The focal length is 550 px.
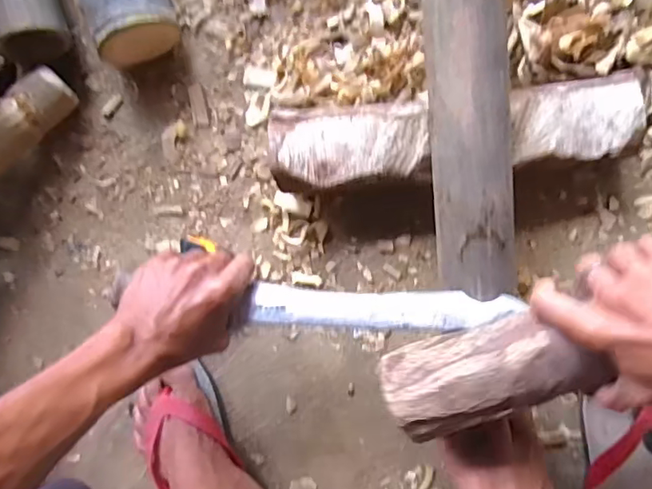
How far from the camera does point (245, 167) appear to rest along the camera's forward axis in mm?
545

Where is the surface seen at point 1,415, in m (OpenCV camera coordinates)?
(-0.176, 0.093, 0.302)

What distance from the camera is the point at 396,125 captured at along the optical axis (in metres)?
0.461

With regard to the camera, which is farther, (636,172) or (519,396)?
(636,172)

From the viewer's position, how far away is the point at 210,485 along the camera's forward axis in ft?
1.583

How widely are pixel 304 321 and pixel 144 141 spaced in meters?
0.267

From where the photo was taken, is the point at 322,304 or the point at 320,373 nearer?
the point at 322,304

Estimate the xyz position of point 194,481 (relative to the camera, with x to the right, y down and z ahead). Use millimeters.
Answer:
(-114, 206, 482)

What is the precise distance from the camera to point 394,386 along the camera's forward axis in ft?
1.290

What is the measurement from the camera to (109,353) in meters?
0.373

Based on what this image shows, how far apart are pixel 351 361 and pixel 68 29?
426 millimetres

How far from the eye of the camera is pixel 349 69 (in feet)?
1.691

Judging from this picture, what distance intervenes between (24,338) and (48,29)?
1.034 ft

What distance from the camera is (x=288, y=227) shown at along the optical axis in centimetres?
53.8

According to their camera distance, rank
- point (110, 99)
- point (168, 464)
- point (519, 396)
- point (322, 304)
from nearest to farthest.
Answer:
point (519, 396)
point (322, 304)
point (168, 464)
point (110, 99)

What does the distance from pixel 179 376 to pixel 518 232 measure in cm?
35.0

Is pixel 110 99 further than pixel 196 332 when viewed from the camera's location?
Yes

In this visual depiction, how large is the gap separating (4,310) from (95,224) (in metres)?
0.139

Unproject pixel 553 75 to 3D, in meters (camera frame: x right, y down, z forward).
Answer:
(0.195, -0.145, 0.475)

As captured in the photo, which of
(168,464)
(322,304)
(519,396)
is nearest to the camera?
(519,396)

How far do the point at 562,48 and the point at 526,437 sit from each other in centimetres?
32.5

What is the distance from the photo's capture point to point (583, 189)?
498mm

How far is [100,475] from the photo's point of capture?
22.34 inches
